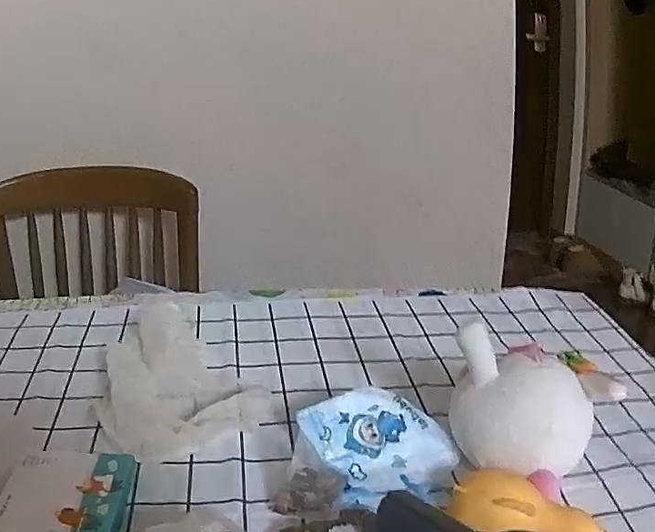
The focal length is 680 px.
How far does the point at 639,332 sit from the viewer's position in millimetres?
2447

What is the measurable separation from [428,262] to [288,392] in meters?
1.027

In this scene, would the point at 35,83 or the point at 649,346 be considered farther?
the point at 649,346

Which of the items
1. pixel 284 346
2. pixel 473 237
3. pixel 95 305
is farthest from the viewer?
pixel 473 237

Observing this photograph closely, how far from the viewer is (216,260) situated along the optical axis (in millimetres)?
1443

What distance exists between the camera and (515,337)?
0.682 metres

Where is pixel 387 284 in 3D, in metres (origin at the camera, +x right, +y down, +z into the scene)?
(0.137, 0.040, 1.550)

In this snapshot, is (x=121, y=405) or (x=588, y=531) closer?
(x=588, y=531)

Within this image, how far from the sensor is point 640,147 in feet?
9.557

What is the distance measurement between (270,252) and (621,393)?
109.3 centimetres

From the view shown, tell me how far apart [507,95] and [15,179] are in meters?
1.065

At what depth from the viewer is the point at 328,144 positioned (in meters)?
1.414

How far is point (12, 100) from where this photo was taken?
1.231 metres

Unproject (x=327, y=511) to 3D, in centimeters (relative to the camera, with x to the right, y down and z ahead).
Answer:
(0.4, 15.9, 42.4)

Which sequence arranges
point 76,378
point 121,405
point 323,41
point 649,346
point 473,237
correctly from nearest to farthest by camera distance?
point 121,405
point 76,378
point 323,41
point 473,237
point 649,346

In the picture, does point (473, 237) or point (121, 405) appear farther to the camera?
point (473, 237)

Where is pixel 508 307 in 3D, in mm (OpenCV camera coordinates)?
(206, 43, 749)

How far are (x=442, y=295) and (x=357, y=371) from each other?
0.212 meters

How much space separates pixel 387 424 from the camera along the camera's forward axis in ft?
1.586

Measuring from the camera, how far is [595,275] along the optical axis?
2.898m

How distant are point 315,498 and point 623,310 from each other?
250.4cm

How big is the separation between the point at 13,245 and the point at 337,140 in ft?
2.343

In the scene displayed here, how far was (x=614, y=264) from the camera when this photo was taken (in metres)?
2.962
